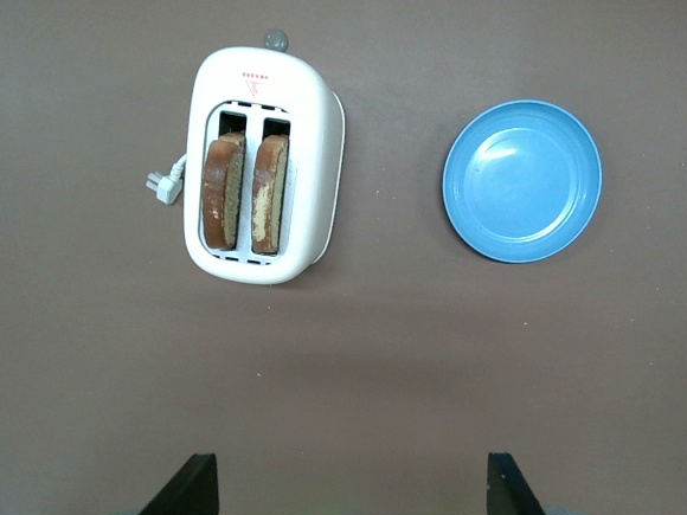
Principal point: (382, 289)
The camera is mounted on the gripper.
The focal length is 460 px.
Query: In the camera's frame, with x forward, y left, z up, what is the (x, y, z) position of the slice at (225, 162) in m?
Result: 0.390, 0.134, 0.108
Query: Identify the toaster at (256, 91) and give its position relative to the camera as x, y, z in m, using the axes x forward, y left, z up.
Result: 0.417, 0.115, 0.180
